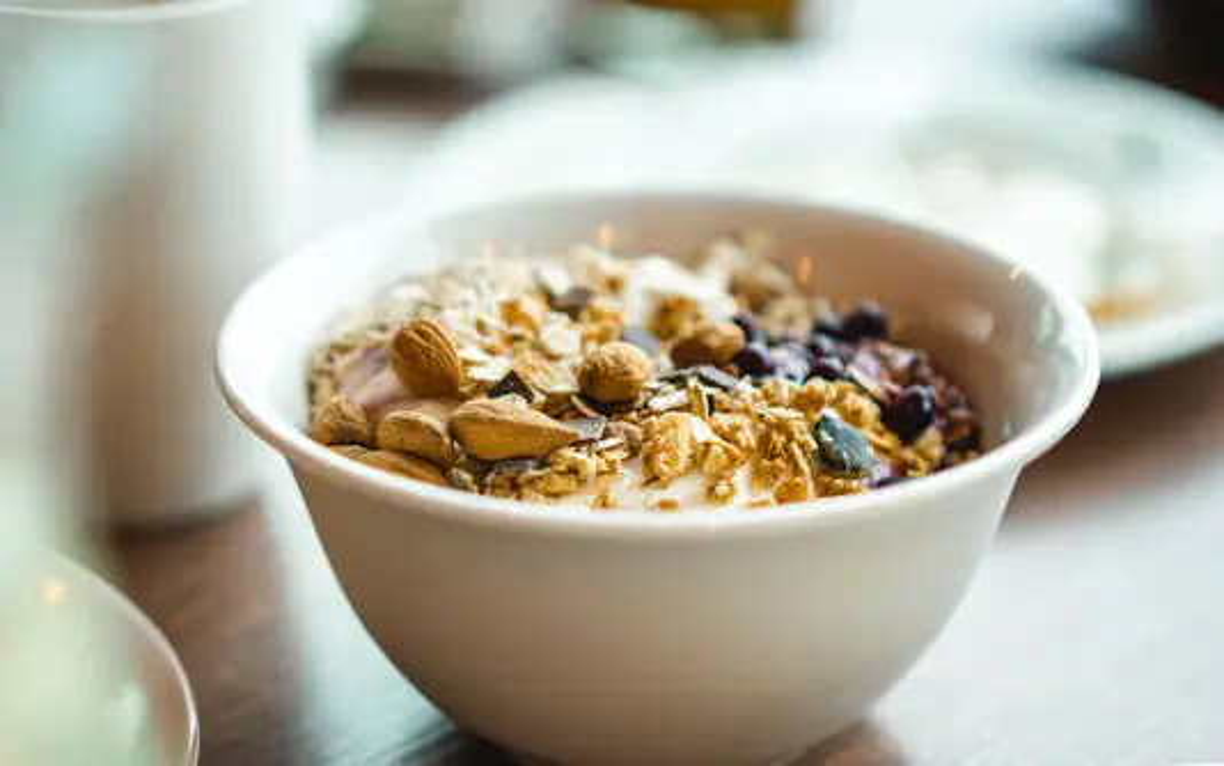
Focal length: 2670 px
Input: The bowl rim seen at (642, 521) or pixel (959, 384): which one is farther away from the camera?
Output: The more distant is pixel (959, 384).
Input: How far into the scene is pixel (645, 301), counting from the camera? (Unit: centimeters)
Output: Pixel (645, 301) sits about 54.4 cm away.
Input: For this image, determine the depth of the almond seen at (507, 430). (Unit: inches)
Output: Looks like 18.8 in.
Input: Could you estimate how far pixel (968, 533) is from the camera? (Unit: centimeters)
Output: I'd say 47.4 cm.
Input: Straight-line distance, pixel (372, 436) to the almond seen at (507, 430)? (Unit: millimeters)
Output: Just about 34 mm.
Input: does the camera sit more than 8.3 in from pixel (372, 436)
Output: yep
